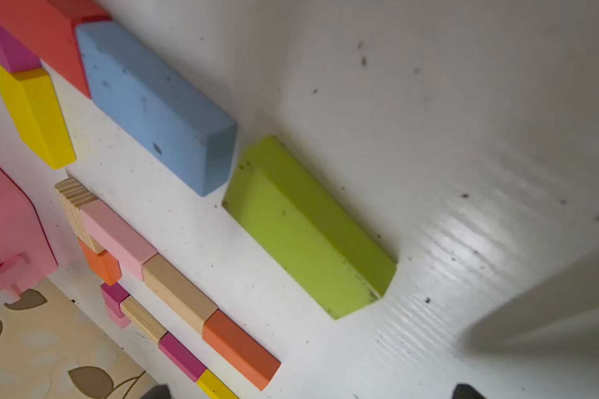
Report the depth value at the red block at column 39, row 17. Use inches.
4.1 inches
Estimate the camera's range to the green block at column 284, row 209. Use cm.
9.1 centimetres
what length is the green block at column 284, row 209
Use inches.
2.4 inches
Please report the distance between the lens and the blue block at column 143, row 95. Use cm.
9.7 centimetres
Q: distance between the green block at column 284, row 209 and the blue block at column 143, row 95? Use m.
0.061 metres
